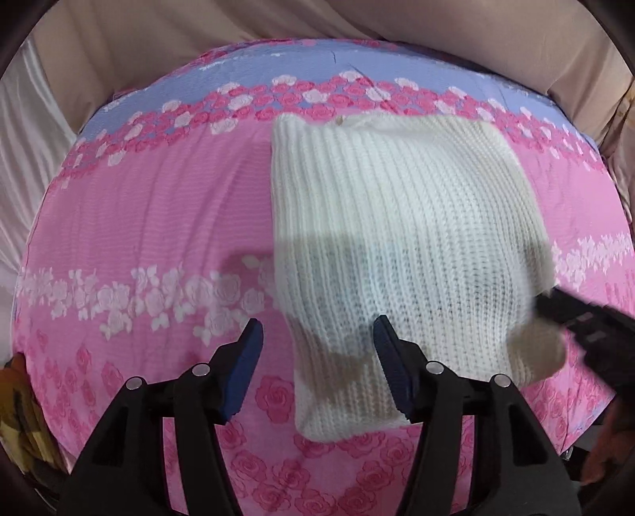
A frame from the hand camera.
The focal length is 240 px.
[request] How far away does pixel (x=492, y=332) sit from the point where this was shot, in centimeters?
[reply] Roughly 12.9 cm
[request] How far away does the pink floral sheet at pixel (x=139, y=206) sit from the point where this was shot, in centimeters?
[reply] Roughly 22.2 cm
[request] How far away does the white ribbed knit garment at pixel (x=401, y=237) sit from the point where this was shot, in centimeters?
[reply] Roughly 13.5 cm
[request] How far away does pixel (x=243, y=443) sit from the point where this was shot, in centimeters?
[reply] Roughly 14.8 cm
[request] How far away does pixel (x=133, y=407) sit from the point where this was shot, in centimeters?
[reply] Roughly 4.7 cm
